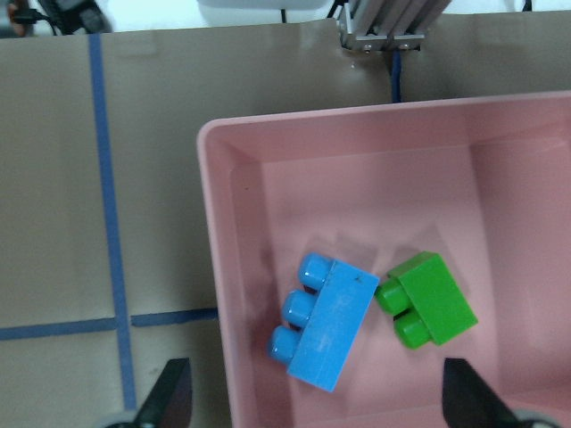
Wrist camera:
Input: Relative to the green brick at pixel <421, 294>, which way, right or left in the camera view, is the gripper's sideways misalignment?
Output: left
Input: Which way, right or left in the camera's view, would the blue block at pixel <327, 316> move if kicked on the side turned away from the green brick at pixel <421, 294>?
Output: right
